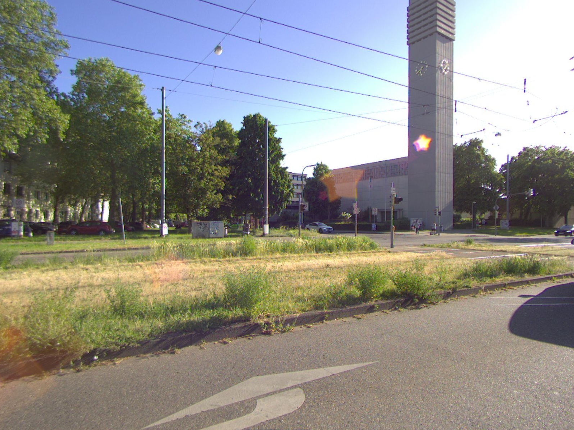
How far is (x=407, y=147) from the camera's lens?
200 ft

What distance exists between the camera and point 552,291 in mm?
7233

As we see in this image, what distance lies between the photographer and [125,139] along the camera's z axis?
35127mm

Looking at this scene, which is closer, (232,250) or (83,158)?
(232,250)

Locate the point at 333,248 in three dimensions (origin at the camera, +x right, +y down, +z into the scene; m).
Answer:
(1.99, 1.40, 15.41)

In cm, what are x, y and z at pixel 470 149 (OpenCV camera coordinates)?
(3491, -1194, 6872)

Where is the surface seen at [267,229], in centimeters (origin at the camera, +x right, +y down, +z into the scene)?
(-192, 138, 3460)

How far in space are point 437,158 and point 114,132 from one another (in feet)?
156

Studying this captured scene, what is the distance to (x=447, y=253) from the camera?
1396cm

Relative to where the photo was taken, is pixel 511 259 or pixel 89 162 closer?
pixel 511 259

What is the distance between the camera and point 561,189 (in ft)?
215

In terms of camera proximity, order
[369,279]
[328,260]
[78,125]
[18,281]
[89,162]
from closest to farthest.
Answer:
[369,279]
[18,281]
[328,260]
[78,125]
[89,162]

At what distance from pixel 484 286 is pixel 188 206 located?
29.7m

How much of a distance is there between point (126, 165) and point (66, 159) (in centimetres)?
544

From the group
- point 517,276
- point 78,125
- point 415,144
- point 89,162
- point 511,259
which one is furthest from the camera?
point 415,144

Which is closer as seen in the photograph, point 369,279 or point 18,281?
point 369,279

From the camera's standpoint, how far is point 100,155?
3861 centimetres

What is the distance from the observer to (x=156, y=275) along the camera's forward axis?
8.06 metres

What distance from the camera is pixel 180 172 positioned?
31648 mm

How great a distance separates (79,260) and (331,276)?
7.42m

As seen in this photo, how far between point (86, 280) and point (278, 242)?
7.91 meters

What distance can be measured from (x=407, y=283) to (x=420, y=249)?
10.8 metres

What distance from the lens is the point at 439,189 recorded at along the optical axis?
5808 cm
